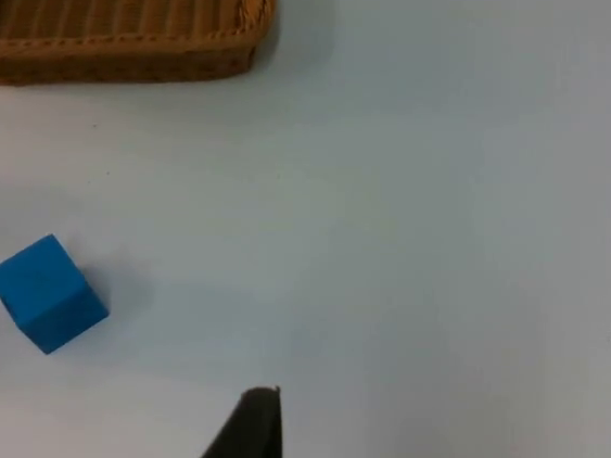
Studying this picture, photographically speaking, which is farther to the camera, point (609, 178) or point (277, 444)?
point (609, 178)

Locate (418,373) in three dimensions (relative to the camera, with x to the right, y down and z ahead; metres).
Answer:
(0.075, 0.096, 0.436)

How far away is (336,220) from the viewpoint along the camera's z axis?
50.1 centimetres

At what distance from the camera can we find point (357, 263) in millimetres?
481

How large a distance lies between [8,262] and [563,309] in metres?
0.374

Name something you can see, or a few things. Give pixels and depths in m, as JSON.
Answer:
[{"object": "blue cube", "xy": [47, 292], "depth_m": 0.423}]

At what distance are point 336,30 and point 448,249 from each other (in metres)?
0.240

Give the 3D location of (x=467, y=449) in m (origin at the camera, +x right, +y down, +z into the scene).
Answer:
(0.101, 0.138, 0.410)

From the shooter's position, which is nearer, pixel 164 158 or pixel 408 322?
pixel 408 322

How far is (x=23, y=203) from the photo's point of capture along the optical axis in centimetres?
51.8

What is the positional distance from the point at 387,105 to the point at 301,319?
207 millimetres

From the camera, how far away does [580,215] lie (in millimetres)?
496

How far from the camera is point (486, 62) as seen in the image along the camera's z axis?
580mm

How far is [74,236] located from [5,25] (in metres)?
0.232

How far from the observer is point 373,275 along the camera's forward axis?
0.476m

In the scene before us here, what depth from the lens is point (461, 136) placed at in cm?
53.9

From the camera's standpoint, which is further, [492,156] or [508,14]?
[508,14]

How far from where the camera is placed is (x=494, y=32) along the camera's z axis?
0.598 metres
